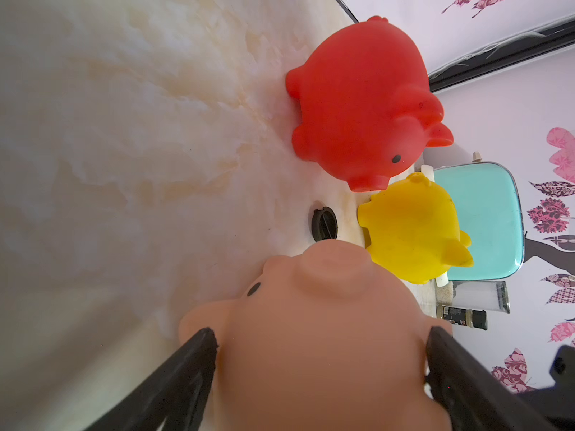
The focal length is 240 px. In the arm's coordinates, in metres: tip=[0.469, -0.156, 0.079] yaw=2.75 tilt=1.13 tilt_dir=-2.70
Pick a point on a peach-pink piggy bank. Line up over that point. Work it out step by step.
Peach-pink piggy bank: at (325, 284)
Going straight down, the gripper lands at: (317, 342)
Error right in the picture ≈ -0.002 m
Error up in the picture ≈ 0.022 m
Picture right, in the arm's axes = (cos(yaw), sin(yaw)) = (cos(2.75), sin(2.75)) = (-0.924, 0.382)
Picture up, in the arm's axes = (-sin(yaw), cos(yaw)) = (-0.382, -0.924)
Move = error right * picture right + error up * picture up = -0.002 * (-0.924, 0.382) + 0.022 * (-0.382, -0.924) = (-0.007, -0.021) m
New position = tip + move = (0.469, -0.156) + (-0.007, -0.021) = (0.462, -0.177) m
Distance to move = sqrt((-0.007)^2 + (-0.021)^2) = 0.022 m
Lined up before the move (within 0.02 m)? 0.022 >= 0.02, so no
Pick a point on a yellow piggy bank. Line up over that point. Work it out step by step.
Yellow piggy bank: at (411, 230)
Going straight down, the gripper lands at: (317, 342)
Error right in the picture ≈ 0.181 m
Error up in the picture ≈ 0.067 m
Picture right, in the arm's axes = (cos(yaw), sin(yaw)) = (cos(2.75), sin(2.75)) = (-0.924, 0.382)
Picture up, in the arm's axes = (-sin(yaw), cos(yaw)) = (-0.382, -0.924)
Move = error right * picture right + error up * picture up = 0.181 * (-0.924, 0.382) + 0.067 * (-0.382, -0.924) = (-0.193, 0.007) m
New position = tip + move = (0.469, -0.156) + (-0.193, 0.007) = (0.276, -0.149) m
Distance to move = sqrt((-0.193)^2 + 0.007^2) = 0.193 m
Lined up before the move (within 0.02 m)? 0.193 >= 0.02, so no
